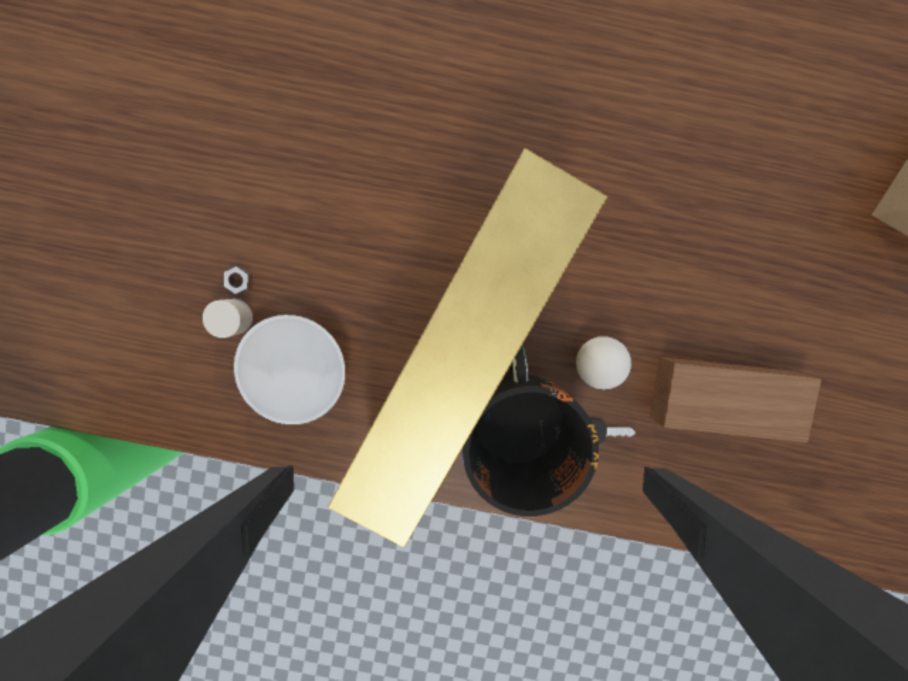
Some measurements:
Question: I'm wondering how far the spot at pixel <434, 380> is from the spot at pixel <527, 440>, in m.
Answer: 0.177 m

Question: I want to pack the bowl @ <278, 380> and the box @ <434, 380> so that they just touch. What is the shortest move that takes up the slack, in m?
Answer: 0.036 m

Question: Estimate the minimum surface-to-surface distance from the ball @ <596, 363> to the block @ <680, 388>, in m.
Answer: 0.033 m

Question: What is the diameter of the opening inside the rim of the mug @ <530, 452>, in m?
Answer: 0.088 m

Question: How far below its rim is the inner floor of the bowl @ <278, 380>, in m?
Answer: 0.020 m

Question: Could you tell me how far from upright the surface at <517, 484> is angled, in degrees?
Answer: 5 deg

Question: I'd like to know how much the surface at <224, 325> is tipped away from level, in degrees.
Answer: 0 deg

